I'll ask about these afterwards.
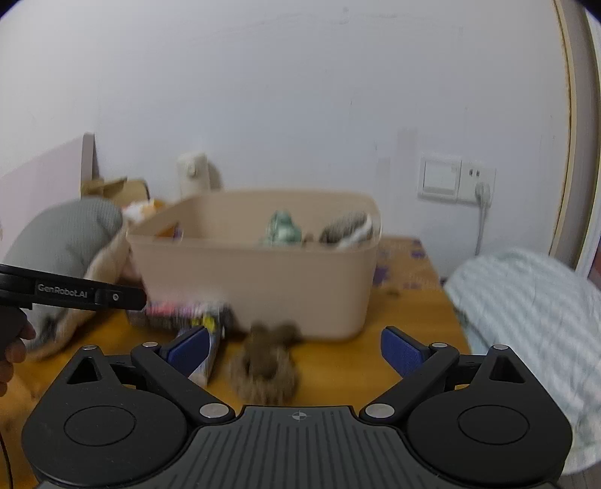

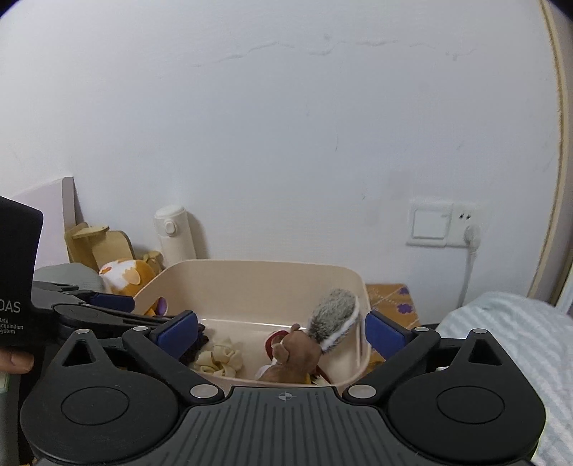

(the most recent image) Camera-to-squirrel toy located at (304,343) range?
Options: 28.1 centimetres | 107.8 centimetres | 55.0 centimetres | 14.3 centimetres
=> 28.1 centimetres
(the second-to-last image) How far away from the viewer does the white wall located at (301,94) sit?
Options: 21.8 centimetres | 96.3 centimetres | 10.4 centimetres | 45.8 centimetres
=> 45.8 centimetres
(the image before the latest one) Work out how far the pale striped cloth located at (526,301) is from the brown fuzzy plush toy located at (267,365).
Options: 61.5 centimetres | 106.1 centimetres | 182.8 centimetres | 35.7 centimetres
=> 35.7 centimetres
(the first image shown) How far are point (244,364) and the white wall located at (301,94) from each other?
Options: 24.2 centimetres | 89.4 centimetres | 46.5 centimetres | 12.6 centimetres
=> 46.5 centimetres
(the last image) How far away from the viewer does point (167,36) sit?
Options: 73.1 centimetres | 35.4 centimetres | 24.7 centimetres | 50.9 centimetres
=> 35.4 centimetres
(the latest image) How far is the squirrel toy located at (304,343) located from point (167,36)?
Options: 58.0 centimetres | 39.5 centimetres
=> 58.0 centimetres
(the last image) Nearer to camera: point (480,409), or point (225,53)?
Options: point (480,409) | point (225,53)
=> point (480,409)
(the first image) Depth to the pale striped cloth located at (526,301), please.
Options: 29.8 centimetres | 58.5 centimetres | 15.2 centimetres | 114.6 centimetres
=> 29.8 centimetres
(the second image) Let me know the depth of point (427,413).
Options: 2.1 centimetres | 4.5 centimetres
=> 4.5 centimetres
